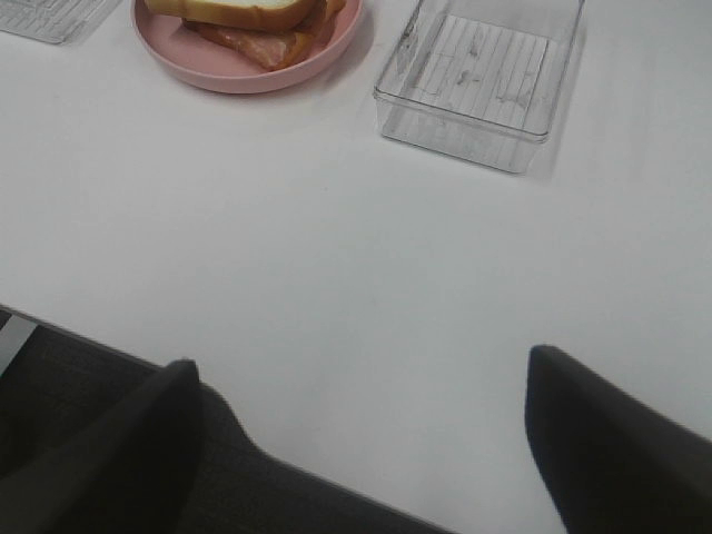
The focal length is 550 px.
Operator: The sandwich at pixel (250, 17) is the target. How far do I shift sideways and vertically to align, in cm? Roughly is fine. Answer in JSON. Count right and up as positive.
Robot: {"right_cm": -8, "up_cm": 8}
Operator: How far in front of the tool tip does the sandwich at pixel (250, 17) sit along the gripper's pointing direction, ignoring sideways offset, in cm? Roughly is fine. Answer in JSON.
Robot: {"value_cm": 40}
